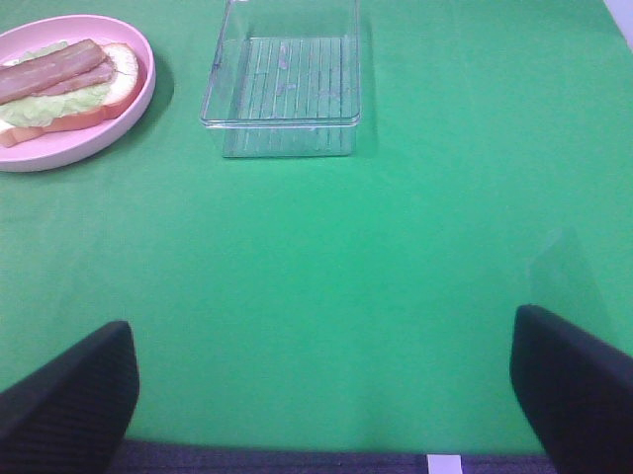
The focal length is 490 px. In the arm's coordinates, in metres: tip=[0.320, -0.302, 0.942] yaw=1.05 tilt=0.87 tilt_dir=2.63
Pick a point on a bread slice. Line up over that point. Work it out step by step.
Bread slice: pixel (126, 84)
Going straight down, the gripper lands at: (310, 436)
Error right in the picture ≈ -0.175 m
Error up in the picture ≈ 0.310 m
Picture right, in the arm's axes = (cos(yaw), sin(yaw)) = (cos(1.05), sin(1.05)) = (0.498, 0.867)
Picture up, in the arm's axes = (-sin(yaw), cos(yaw)) = (-0.867, 0.498)
Move = error right × picture right + error up × picture up = -0.175 × (0.498, 0.867) + 0.310 × (-0.867, 0.498) = (-0.356, 0.003) m
New position = tip + move = (0.320, -0.302) + (-0.356, 0.003) = (-0.036, -0.299) m
Length of the move = √((-0.356)² + 0.003²) = 0.356 m
Lined up before the move (within 0.02 m)? 0.356 ≥ 0.02, so no
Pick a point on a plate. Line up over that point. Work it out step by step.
Plate: pixel (60, 148)
Going straight down, the gripper lands at: (310, 436)
Error right in the picture ≈ -0.212 m
Error up in the picture ≈ 0.227 m
Picture right, in the arm's axes = (cos(yaw), sin(yaw)) = (cos(1.05), sin(1.05)) = (0.498, 0.867)
Picture up, in the arm's axes = (-sin(yaw), cos(yaw)) = (-0.867, 0.498)
Move = error right × picture right + error up × picture up = -0.212 × (0.498, 0.867) + 0.227 × (-0.867, 0.498) = (-0.302, -0.071) m
New position = tip + move = (0.320, -0.302) + (-0.302, -0.071) = (0.018, -0.373) m
Length of the move = √((-0.302)² + (-0.071)²) = 0.310 m
Lined up before the move (within 0.02 m)? 0.310 ≥ 0.02, so no
